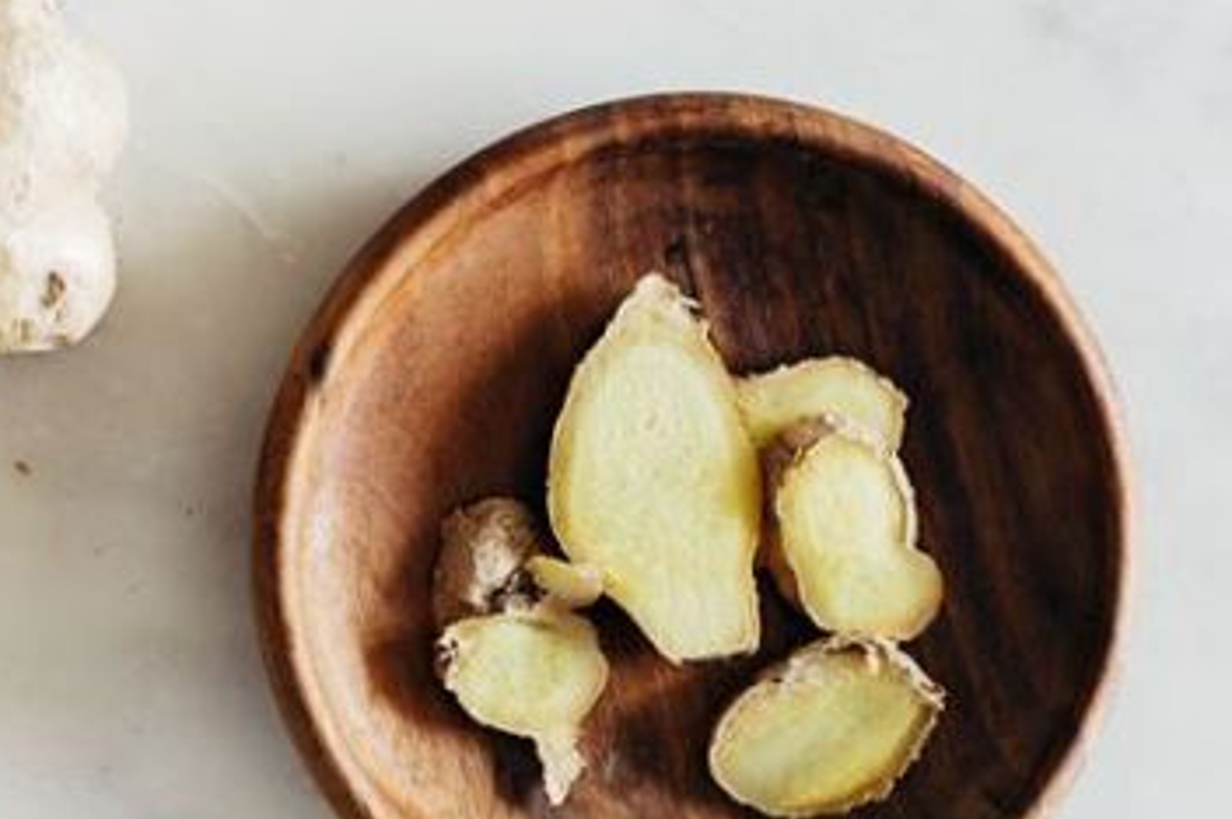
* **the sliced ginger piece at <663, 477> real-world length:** 5.6 centimetres.
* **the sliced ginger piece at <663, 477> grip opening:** 3.1 centimetres.
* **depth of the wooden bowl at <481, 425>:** 61.8 centimetres.
